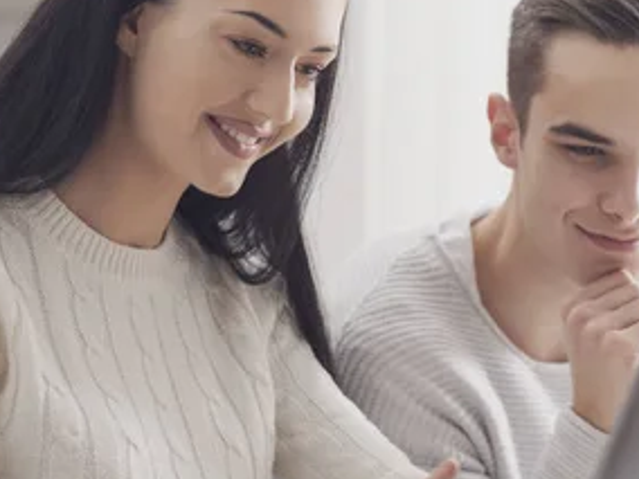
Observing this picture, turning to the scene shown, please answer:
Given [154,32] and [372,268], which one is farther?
[372,268]

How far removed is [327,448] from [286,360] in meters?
0.10

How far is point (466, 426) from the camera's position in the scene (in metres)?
2.06

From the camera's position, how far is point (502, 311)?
2.19 meters

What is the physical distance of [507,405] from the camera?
2128 mm

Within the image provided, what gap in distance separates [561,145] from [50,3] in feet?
1.78

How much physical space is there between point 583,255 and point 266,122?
1.39 feet

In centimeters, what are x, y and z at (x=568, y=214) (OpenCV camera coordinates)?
(24, -2, 207)

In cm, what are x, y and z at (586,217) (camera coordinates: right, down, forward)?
(26, -2, 207)

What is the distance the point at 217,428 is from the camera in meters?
1.92

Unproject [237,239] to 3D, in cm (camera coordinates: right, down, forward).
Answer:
(-8, 0, 203)

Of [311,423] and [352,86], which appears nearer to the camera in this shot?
[311,423]

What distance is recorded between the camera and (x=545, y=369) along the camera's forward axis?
2.18 metres

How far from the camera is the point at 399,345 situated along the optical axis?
2.11 meters

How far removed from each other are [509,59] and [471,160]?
2.22 feet

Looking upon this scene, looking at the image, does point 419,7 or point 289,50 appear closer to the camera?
point 289,50

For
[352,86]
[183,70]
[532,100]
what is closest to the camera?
[183,70]

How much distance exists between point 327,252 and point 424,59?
30 centimetres

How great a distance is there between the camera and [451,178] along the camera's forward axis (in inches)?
113

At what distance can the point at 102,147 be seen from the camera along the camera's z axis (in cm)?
188

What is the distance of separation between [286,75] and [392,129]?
3.37 ft

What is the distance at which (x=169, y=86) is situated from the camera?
1.80 meters

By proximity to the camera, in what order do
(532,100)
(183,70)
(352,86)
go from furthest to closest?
(352,86)
(532,100)
(183,70)
